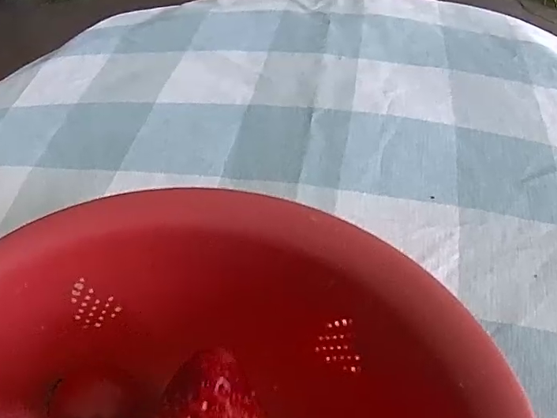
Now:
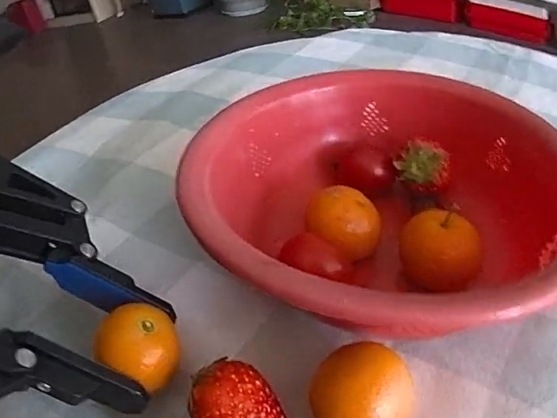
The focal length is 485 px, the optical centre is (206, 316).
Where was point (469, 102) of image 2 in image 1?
[261, 247]
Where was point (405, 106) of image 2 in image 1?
[139, 270]
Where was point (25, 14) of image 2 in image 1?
out of view
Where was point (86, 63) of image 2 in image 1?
out of view
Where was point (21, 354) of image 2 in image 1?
out of view
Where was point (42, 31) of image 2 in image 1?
out of view
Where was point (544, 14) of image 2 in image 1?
out of view
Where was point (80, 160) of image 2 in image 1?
out of view
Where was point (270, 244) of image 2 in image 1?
out of view
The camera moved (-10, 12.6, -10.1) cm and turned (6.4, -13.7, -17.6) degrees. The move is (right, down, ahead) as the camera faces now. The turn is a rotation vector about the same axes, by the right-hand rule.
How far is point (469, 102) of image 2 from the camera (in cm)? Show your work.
Match in image 1: (261, 247)
Lens distortion: too large to triangulate
Depth ≈ 22.5 cm
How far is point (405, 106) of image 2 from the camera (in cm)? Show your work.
Match in image 1: (139, 270)
Lens distortion: too large to triangulate
Depth ≈ 25.0 cm
